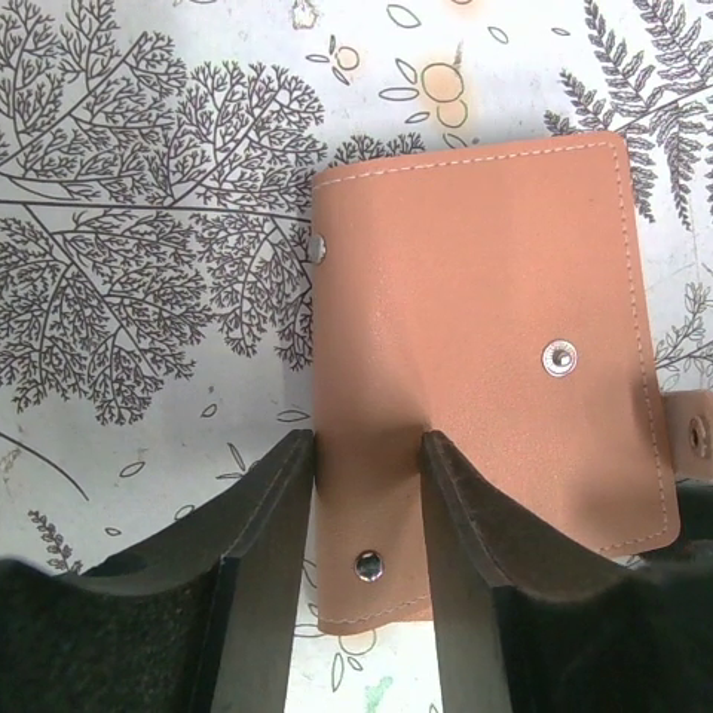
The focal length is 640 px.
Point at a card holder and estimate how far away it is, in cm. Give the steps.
Pixel: (482, 320)
Edge pixels: (315, 402), (653, 360)
Apparent size = sqrt((653 - 315)^2 + (402 - 360)^2) = 341 px
Physical size: about 8.4 cm
Distance from the camera = focal length * physical size / apparent size = 640 * 8.4 / 341 = 15.8 cm
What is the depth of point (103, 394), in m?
0.141
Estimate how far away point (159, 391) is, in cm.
14.4
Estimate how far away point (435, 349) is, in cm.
14.5
